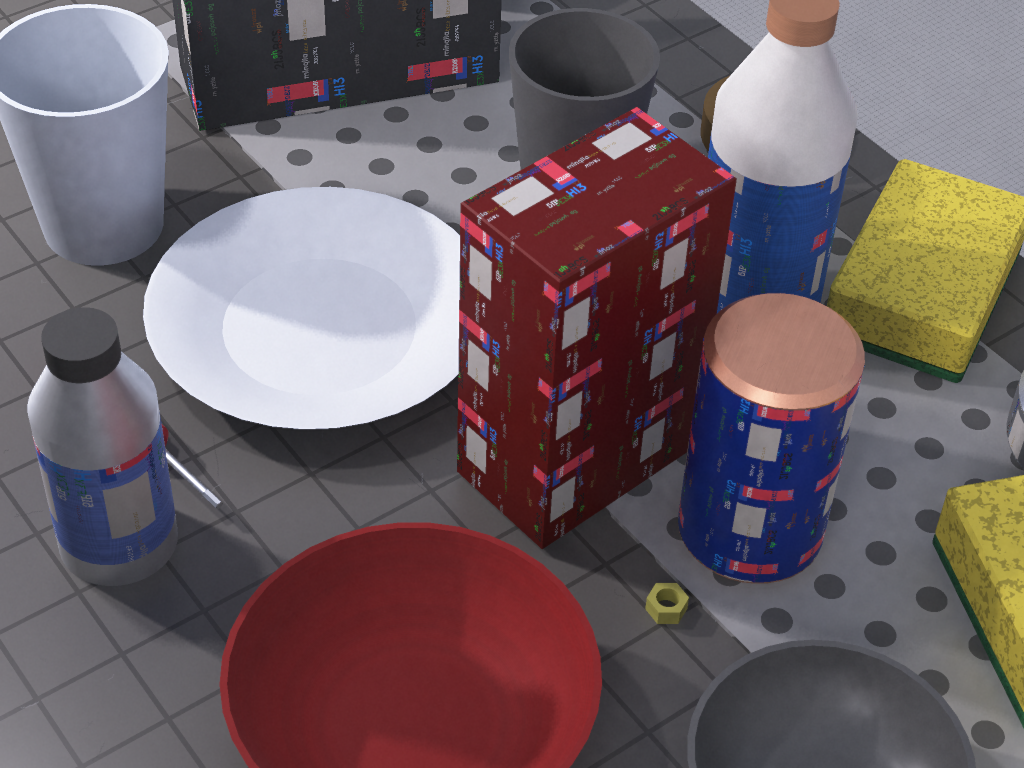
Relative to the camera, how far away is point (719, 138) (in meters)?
0.873

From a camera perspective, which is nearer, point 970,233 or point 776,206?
point 776,206

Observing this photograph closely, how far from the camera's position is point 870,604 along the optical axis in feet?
2.788

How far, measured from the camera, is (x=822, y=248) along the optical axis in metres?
0.907

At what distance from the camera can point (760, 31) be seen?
2.666 meters

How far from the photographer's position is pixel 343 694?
80.8 cm

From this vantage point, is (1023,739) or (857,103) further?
(857,103)

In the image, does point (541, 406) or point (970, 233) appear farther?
point (970, 233)

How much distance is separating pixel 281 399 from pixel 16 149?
180mm

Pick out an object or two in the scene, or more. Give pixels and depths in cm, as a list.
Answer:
- plate (309, 308): 96.0 cm
- bottle (784, 154): 85.3 cm

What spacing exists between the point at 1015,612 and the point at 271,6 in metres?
0.492

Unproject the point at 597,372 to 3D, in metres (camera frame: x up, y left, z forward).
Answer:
(0.005, -0.036, 0.805)

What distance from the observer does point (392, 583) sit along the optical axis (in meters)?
0.828

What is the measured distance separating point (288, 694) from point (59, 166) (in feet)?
0.966

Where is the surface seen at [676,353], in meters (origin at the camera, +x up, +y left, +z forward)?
(0.013, -0.072, 0.842)

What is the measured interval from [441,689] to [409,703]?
15 millimetres

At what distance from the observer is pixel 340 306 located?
37.87 inches

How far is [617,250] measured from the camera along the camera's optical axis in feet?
2.490
